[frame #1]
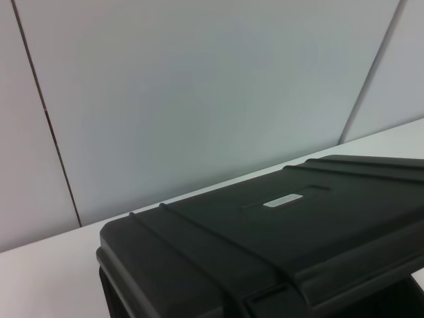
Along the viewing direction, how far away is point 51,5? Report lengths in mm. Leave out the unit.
330

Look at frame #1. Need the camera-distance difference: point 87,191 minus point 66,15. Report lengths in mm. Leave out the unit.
154

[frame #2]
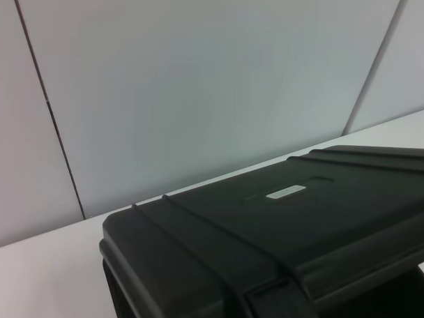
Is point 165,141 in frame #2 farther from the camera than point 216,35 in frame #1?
Yes

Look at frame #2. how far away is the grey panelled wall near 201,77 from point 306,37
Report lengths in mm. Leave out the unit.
128

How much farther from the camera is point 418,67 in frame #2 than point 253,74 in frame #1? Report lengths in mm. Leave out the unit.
135

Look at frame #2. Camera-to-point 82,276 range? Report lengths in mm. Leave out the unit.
468

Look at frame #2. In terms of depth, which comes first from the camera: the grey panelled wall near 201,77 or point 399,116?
grey panelled wall near 201,77

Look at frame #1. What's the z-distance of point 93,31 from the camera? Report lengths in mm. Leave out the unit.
359

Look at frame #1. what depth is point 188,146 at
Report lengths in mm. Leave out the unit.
511

